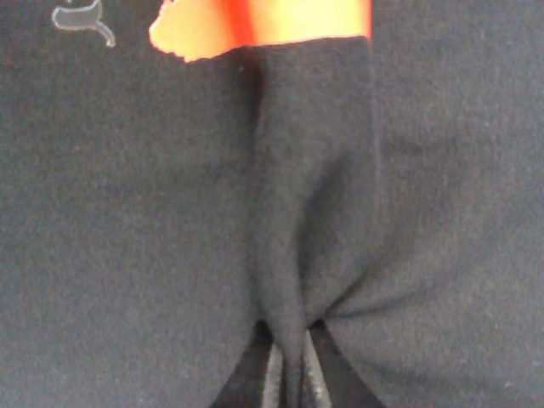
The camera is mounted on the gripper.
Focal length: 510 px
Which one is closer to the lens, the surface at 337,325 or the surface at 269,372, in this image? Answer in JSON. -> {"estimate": "surface at 269,372"}
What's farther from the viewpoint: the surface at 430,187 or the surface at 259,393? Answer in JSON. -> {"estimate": "surface at 430,187"}
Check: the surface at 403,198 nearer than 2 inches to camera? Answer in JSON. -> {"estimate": false}
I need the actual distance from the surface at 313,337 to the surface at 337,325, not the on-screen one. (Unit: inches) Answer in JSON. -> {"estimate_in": 0.4}
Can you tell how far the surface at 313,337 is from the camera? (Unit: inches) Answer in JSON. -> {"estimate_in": 4.1}
